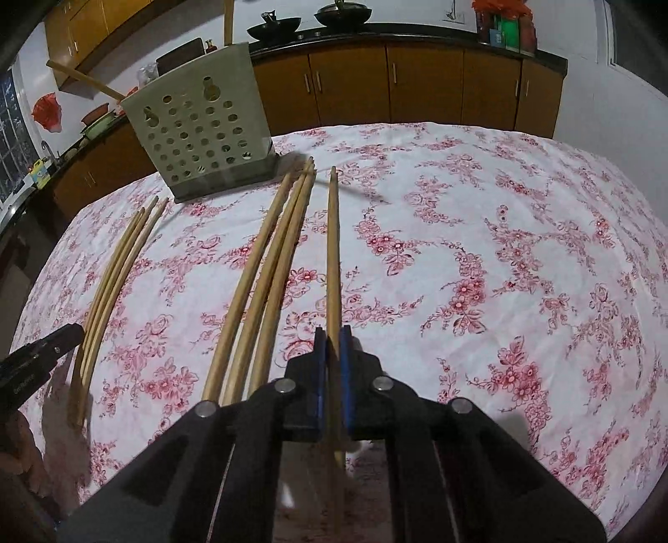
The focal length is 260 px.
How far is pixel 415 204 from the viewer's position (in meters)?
0.19

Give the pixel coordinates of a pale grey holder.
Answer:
(201,133)

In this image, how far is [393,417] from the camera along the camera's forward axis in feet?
0.20

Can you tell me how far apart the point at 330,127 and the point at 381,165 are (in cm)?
12.9

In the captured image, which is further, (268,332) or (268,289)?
(268,289)

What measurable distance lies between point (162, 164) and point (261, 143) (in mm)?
113

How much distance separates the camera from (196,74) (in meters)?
0.14

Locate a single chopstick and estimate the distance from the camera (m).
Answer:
(333, 250), 0.167 m

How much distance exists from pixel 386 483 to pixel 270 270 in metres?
0.14

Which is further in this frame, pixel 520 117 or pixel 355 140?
pixel 520 117

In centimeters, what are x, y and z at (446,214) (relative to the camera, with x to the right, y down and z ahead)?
(8.7, -4.5, 17.9)

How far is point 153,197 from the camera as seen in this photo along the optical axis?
10.92 inches

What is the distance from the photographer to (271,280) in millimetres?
162

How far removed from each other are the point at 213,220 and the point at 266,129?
0.357ft

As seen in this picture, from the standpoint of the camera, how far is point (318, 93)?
1.05m

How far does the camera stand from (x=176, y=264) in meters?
0.18

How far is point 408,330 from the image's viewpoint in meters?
0.13

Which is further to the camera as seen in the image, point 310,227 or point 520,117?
point 520,117

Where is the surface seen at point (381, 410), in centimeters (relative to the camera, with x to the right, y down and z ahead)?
(1.5, 4.0, 6.6)
